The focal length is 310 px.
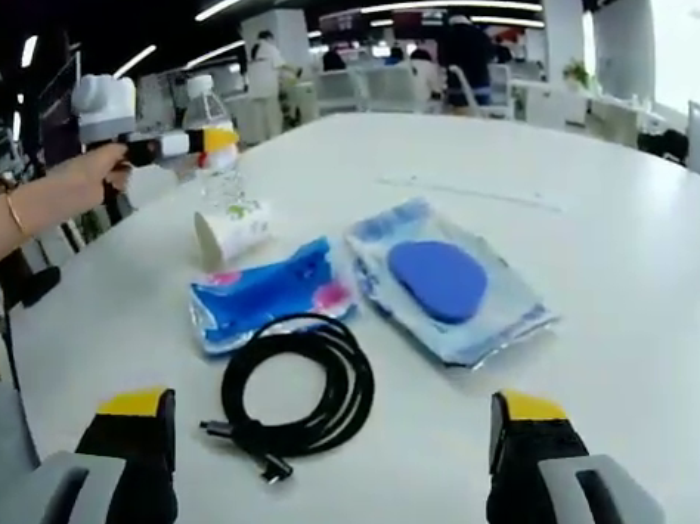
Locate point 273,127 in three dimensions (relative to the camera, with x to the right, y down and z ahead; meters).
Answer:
(-0.867, -1.572, 3.331)

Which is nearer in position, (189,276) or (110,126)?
(110,126)

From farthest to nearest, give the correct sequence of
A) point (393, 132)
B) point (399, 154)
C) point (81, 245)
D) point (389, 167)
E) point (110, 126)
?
point (81, 245)
point (393, 132)
point (399, 154)
point (389, 167)
point (110, 126)

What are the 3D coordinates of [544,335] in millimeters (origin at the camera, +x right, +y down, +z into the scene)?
(156, 59, 211)

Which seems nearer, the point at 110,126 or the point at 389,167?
the point at 110,126

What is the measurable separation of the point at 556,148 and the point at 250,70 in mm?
3401

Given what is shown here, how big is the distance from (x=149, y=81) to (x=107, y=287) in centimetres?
561.6

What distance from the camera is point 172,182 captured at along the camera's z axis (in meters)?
1.811

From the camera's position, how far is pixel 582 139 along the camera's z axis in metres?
0.651

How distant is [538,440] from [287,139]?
34.50 inches

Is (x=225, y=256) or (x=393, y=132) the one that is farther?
(x=393, y=132)

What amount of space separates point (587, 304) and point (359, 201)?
0.316 meters

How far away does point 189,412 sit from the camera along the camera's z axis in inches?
7.40

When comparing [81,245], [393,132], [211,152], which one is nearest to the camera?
[211,152]

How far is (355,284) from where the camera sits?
288 millimetres

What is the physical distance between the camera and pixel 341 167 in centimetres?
55.7

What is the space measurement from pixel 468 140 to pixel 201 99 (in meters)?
0.561

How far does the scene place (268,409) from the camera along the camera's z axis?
0.624 ft

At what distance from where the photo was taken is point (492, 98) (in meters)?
2.249

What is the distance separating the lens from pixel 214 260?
33.2 cm

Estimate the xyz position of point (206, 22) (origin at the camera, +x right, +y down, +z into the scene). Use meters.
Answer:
(-2.510, -4.365, 3.970)

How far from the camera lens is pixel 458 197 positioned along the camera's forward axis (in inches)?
16.30

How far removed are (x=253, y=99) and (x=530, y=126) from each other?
3257 mm
